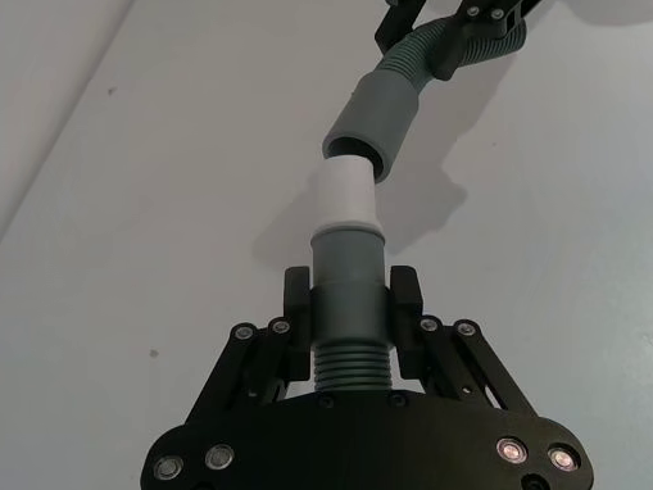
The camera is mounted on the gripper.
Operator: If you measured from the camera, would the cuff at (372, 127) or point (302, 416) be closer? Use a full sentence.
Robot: In the depth comparison of the cuff at (372, 127) and point (302, 416), the closer one is point (302, 416).
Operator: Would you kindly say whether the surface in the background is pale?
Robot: Yes, it is
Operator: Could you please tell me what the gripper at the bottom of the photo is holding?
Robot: The end of a grey ribbed hose
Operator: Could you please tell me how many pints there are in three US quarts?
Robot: There are six pints in three US quarts.
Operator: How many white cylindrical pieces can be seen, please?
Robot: Just one
